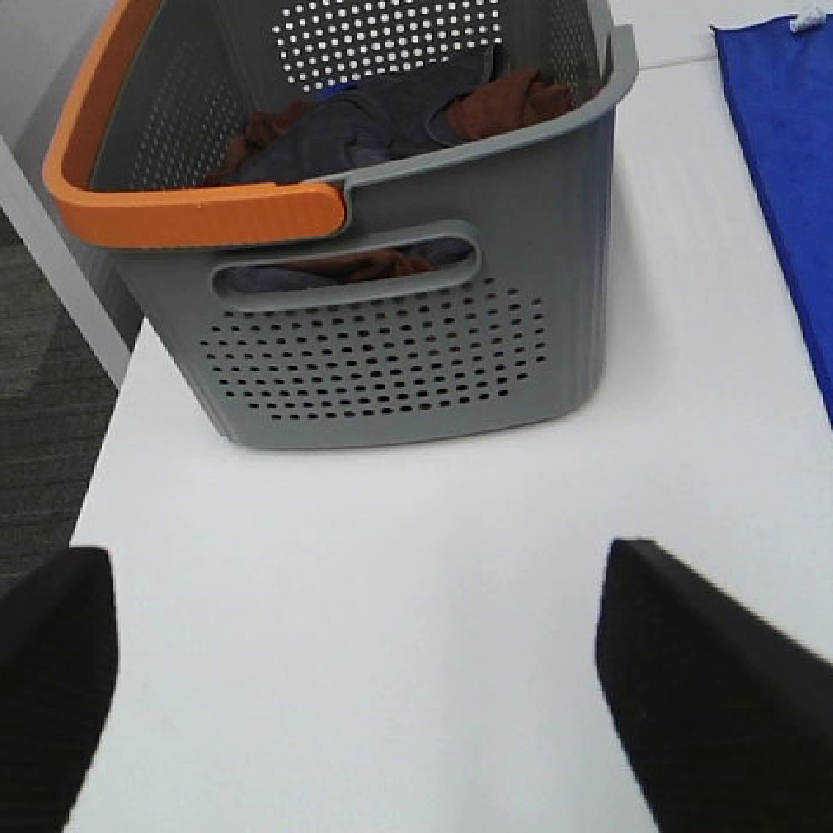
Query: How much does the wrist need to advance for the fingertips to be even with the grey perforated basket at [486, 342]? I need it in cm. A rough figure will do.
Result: It's 29 cm.
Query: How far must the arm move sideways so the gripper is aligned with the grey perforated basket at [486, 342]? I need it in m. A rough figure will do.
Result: It comes to 0.07 m to the right.
